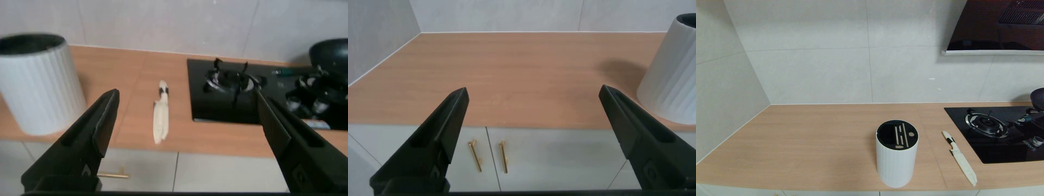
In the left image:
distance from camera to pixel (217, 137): 0.47 m.
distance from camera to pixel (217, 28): 0.84 m.
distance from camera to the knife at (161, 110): 0.51 m.
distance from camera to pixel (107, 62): 0.75 m.
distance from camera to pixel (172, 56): 0.87 m.
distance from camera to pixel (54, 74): 0.37 m.
